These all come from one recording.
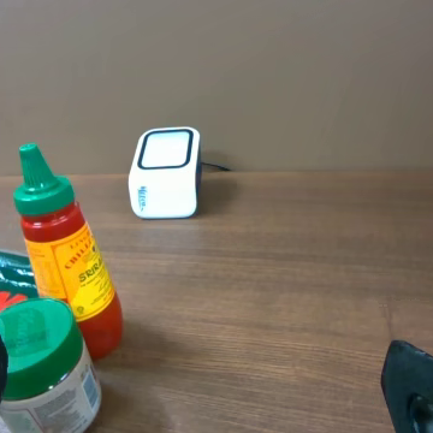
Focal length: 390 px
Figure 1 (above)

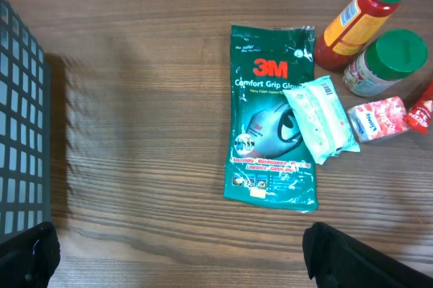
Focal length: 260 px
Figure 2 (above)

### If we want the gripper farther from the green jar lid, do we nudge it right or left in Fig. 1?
right

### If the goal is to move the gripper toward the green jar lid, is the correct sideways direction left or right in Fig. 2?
right

